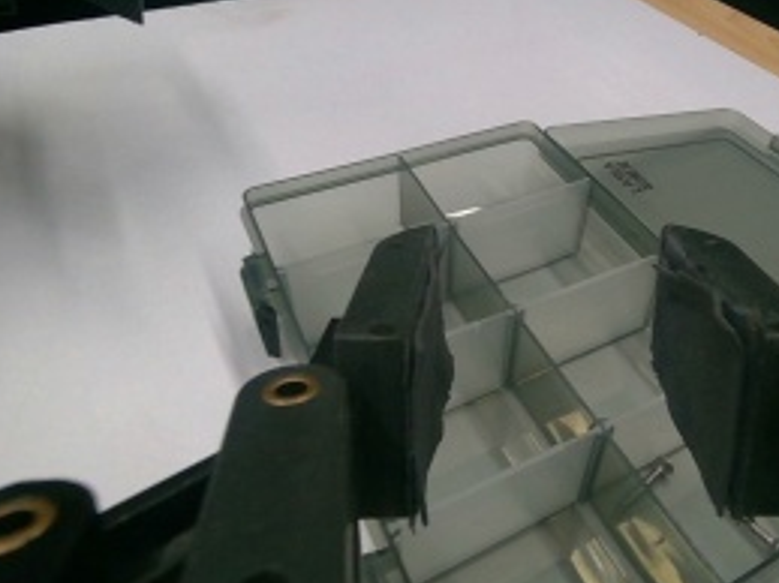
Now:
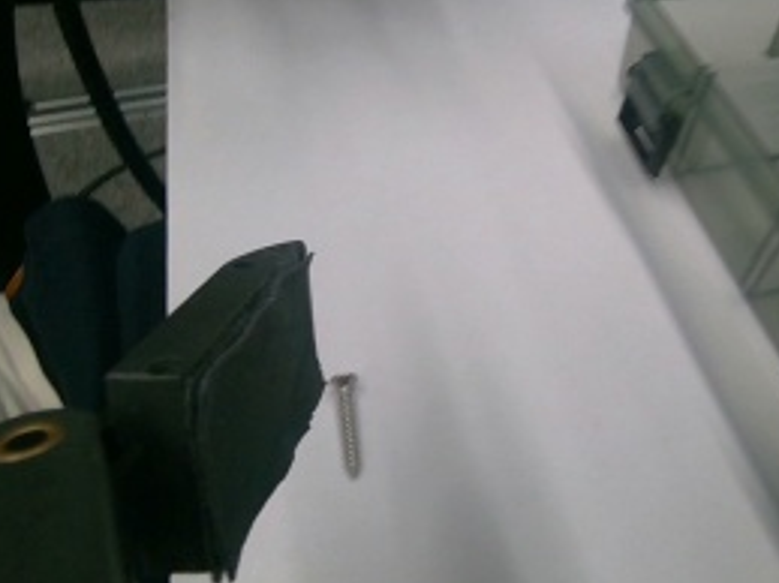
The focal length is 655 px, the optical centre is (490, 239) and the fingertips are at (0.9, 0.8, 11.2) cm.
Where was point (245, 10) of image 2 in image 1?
out of view
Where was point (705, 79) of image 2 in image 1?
[276, 279]
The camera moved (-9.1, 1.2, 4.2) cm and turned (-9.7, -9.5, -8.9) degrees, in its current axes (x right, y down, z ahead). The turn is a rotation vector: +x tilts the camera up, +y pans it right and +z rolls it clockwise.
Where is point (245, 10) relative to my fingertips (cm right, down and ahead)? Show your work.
Match in image 1: out of view, so can't triangulate
Depth ≈ 26.4 cm
Right of the camera = (x - centre x) × depth / focal length = (245 - 490) × 26.4 / 655 = -9.9 cm
Down from the camera = (y - centre y) × depth / focal length = (10 - 239) × 26.4 / 655 = -9.2 cm
From the fingertips = (right, down, depth) - fingertips = (-9.9, -9.2, 26.4) - (0.9, 0.8, 11.2) = (-10.8, -10.0, 15.2) cm
Is that point where the fingertips would close? no
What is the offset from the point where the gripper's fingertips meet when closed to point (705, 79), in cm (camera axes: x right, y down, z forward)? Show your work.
Match in image 1: (276, 279)
Lens distortion: small
With the camera's turn undone = (276, 279) rotated by (9.7, 9.5, 8.9) degrees = (395, 144)
Parallax in x = 395 - 705 = -310 px
Pixels from centre = 395 - 490 = -95 px
Depth = (focal length × move right - pixels from centre × move ahead) / parallax = (655 × (-9.1) - (-95) × 4.2) / (-310) = (-5960.5 - (-399)) / (-310) = -5561.5 / (-310) = 17.9 cm
Right of the camera = (x - centre x) × depth / focal length = (705 - 490) × 17.9 / 655 = 5.9 cm
Down from the camera = (y - centre y) × depth / focal length = (79 - 239) × 17.9 / 655 = -4.4 cm
From the fingertips = (right, down, depth) - fingertips = (5.9, -4.4, 17.9) - (0.9, 0.8, 11.2) = (5.0, -5.2, 6.7) cm
Is that point where the fingertips would close? no
